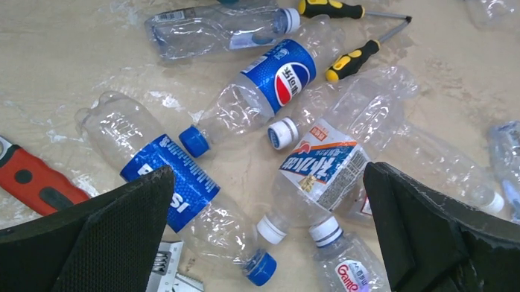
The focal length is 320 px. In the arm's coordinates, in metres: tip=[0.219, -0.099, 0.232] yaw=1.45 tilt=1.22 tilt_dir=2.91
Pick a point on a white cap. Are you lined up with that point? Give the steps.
White cap: pixel (281, 129)
Going straight down, the gripper lands at: (229, 203)
Error right in the picture ≈ 0.052 m
Error up in the picture ≈ 0.081 m
Picture right, in the arm's axes = (cos(yaw), sin(yaw)) = (cos(1.45), sin(1.45)) = (0.121, 0.993)
Picture up, in the arm's axes = (-sin(yaw), cos(yaw)) = (-0.993, 0.121)
Move = error right × picture right + error up × picture up = 0.052 × (0.121, 0.993) + 0.081 × (-0.993, 0.121) = (-0.074, 0.061) m
Goal = tip + move = (0.219, -0.099) + (-0.074, 0.061) = (0.145, -0.038) m
Distance to move = √((-0.074)² + 0.061²) = 0.096 m
Lined up (within 0.02 m)? 0.096 ≥ 0.02, so no
